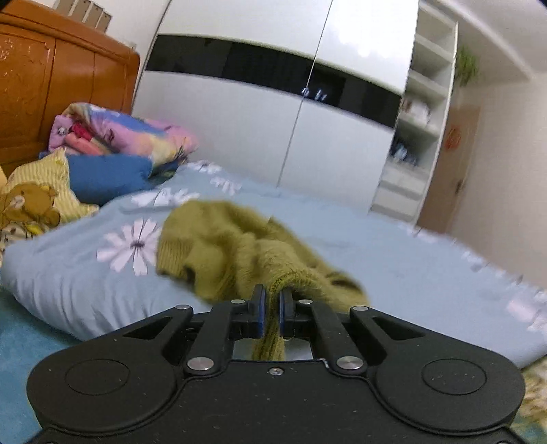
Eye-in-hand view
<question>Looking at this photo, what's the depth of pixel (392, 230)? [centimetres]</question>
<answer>103.6 centimeters</answer>
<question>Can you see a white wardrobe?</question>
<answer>yep</answer>
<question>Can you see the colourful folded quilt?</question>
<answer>yep</answer>
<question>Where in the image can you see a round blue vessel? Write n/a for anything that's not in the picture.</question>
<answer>n/a</answer>
